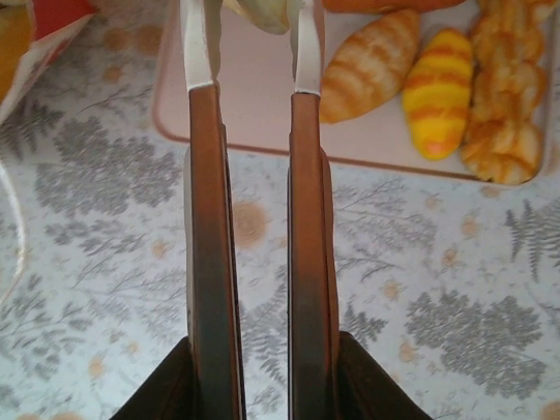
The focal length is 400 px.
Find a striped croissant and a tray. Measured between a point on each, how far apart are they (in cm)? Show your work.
Striped croissant: at (370, 65), depth ≈ 35.5 cm
Tray: at (255, 75), depth ≈ 40.8 cm
Difference across the image ≈ 10.2 cm
Depth difference = 40.8 − 35.5 = 5.3 cm
Distance = √(difference across the image² + depth difference²) = √(10.2² + 5.3²) = 11.5 cm
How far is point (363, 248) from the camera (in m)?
0.38
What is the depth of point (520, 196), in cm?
37.7
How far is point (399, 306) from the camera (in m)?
0.38
